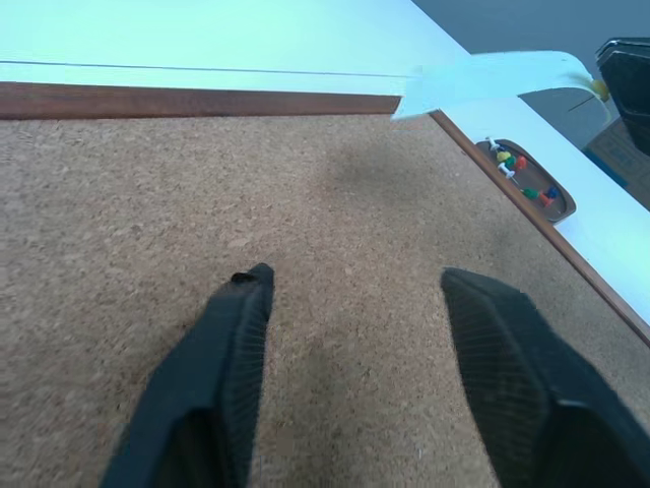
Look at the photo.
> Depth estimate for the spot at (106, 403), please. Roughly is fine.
~101mm
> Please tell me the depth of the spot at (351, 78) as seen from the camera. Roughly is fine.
~322mm
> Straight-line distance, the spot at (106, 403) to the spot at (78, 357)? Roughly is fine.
~14mm
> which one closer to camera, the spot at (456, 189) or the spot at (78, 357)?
the spot at (78, 357)
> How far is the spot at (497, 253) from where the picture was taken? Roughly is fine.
~236mm
